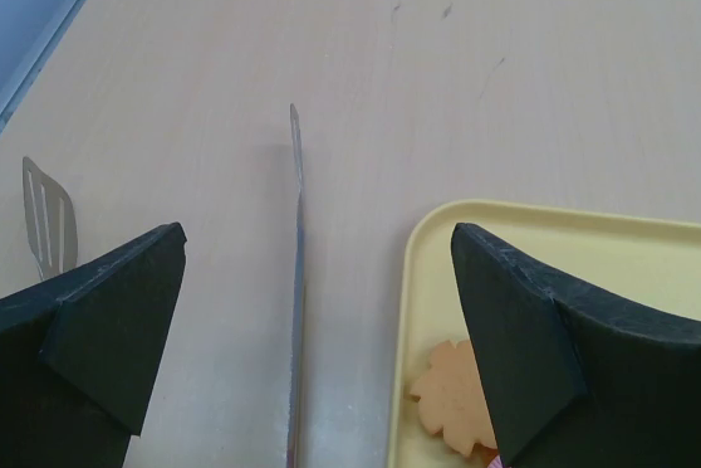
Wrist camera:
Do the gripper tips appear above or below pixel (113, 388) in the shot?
Above.
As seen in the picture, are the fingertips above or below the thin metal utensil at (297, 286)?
Above.
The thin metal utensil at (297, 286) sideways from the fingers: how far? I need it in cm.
Left: 1.3 cm.
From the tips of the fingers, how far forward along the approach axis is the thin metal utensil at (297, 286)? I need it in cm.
2.4 cm.
